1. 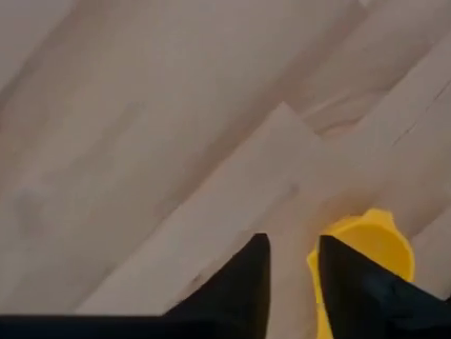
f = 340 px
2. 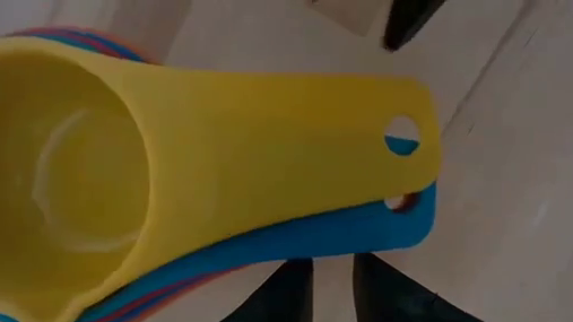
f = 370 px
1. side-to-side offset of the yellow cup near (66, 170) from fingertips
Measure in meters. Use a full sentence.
Seen from the wrist camera, the yellow cup near (66, 170) is offset from the fingertips by 0.080 m to the left.
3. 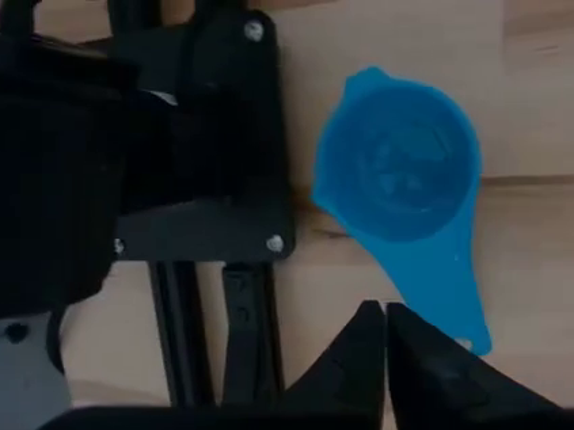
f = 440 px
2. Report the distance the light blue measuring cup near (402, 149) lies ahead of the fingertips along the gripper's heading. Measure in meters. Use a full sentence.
The along-axis distance from the fingertips to the light blue measuring cup near (402, 149) works out to 0.110 m.
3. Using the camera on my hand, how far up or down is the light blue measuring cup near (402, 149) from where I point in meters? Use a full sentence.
To line the gripper up with the light blue measuring cup near (402, 149) in its own frame, it must move 0.029 m up.
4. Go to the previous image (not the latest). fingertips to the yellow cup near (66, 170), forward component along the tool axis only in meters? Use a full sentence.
The along-axis distance from the fingertips to the yellow cup near (66, 170) works out to 0.007 m.
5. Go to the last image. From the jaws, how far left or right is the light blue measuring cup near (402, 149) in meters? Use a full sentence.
To line the gripper up with the light blue measuring cup near (402, 149), it needs to move 0.014 m to the right.
